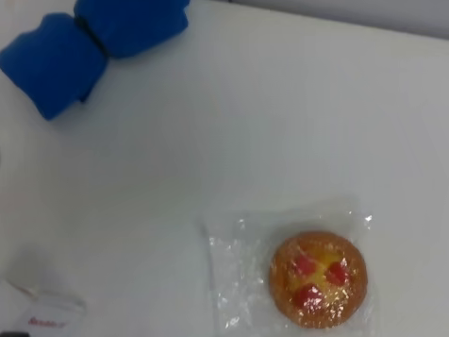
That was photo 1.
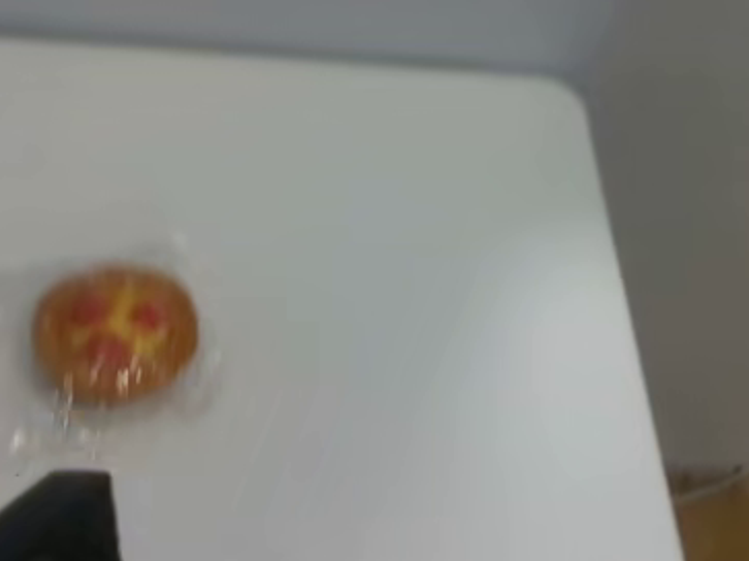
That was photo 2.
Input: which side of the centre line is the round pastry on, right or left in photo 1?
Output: Right
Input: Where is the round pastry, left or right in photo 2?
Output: Left
